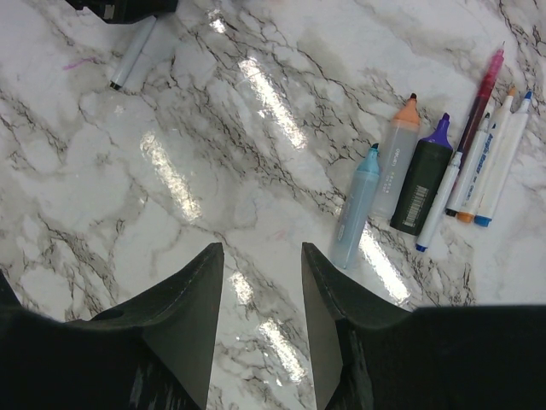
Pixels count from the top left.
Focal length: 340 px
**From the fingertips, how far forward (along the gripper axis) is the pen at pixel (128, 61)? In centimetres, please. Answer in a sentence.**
The pen at pixel (128, 61) lies ahead of the gripper tips, along the gripper axis, by 20.6 cm.

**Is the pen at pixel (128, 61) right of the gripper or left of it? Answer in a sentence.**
In this image, the pen at pixel (128, 61) sits on the gripper's left.

